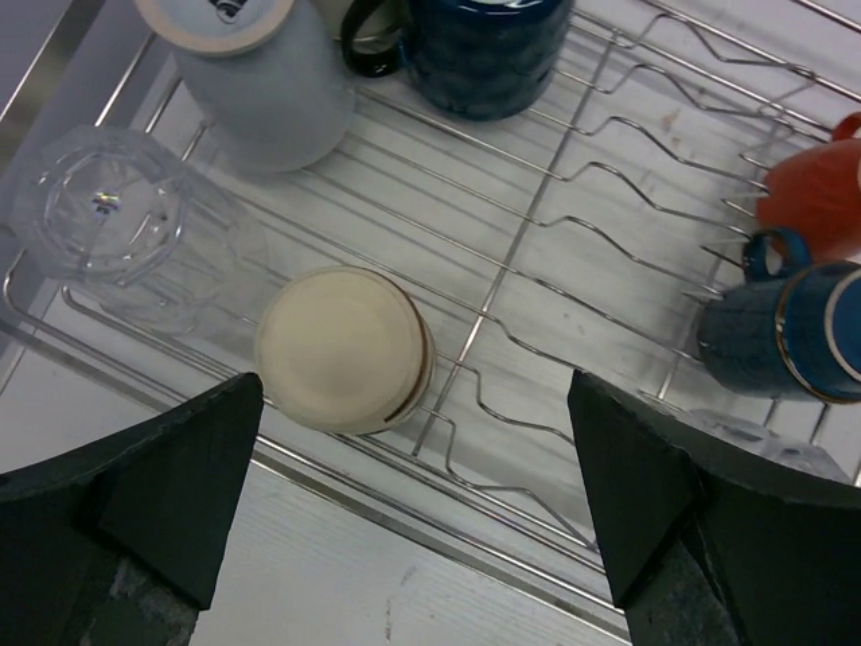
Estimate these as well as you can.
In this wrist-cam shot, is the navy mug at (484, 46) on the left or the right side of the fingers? right
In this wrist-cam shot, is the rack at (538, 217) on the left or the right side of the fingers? right
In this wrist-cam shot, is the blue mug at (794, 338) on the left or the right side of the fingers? right
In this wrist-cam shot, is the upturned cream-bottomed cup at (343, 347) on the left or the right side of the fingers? left
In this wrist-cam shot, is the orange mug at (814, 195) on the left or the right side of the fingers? right
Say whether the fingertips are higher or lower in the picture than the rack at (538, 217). lower
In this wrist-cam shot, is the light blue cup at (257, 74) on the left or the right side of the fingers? left
